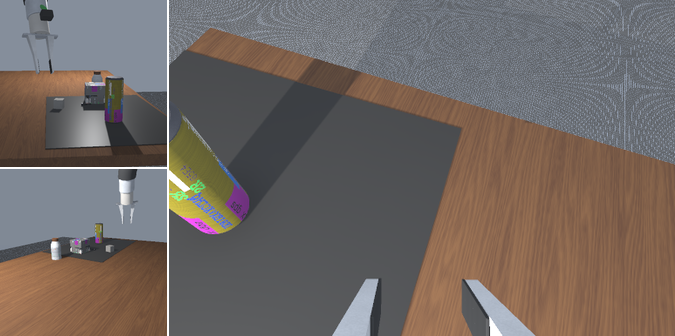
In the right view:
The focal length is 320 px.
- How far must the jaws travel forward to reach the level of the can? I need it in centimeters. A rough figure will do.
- 6 centimetres
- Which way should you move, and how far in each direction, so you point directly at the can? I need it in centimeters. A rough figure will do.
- 16 centimetres to the left, 6 centimetres up
